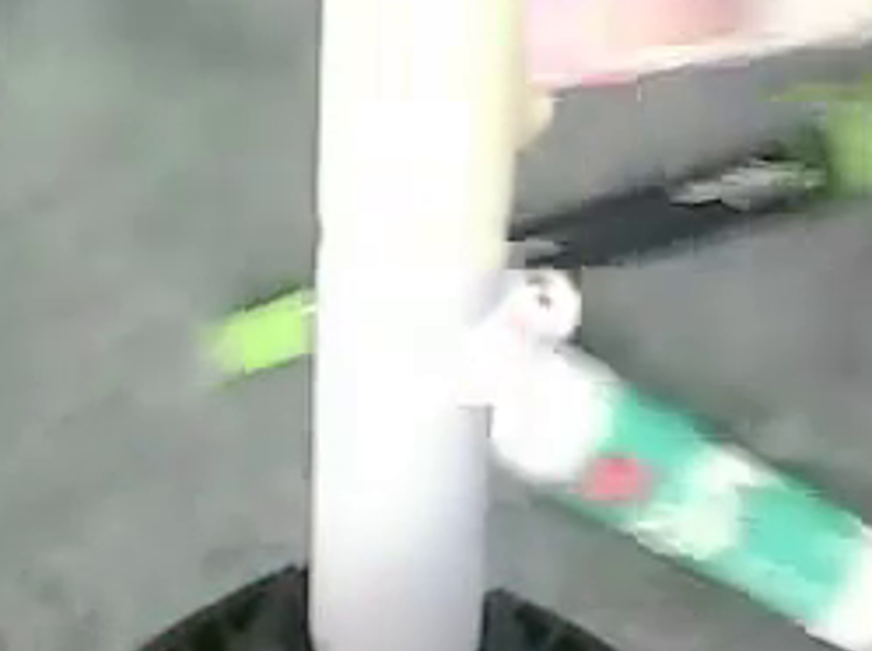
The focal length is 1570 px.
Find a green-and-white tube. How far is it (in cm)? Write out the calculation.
Position in the image: (614, 453)
Opposite edges: (676, 558), (740, 449)
Span in the image = √((740 − 676)² + (558 − 449)²) = 126 px
Physical span ≈ 1.9 cm
Depth = focal length × physical span ÷ span in the image = 1570 × 1.9 ÷ 126 = 23.7 cm
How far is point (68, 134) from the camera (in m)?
0.232
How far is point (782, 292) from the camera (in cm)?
25.1
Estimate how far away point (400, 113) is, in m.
0.105
